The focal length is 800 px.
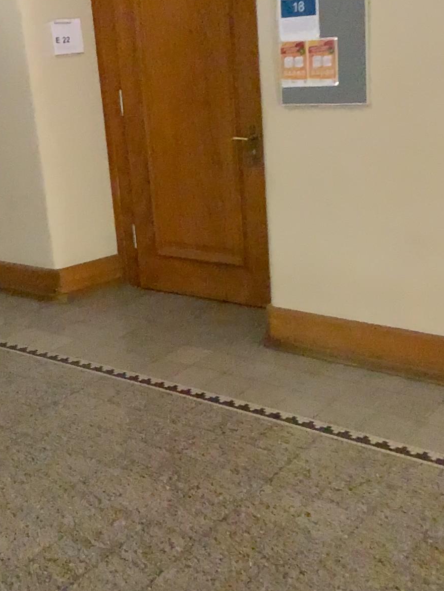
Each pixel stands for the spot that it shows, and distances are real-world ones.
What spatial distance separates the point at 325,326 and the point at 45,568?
1863 mm

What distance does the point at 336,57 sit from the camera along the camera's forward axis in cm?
346

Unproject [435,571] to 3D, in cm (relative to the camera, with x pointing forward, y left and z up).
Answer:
(242, -62, -81)

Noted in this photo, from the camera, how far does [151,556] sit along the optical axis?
257 cm

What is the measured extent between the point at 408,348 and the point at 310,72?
1.33 m

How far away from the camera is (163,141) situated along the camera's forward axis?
4849mm

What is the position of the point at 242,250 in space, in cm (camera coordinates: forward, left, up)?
(471, -12, 26)

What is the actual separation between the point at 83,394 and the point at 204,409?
2.00ft

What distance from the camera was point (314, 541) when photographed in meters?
2.60

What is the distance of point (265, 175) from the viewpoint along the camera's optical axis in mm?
3889

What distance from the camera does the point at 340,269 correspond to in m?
3.81

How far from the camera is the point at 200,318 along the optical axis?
4.65 meters

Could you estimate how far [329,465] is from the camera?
302 cm

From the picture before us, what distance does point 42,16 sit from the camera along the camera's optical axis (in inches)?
184

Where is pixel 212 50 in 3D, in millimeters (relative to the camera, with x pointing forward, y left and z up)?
(4440, 55, 1383)
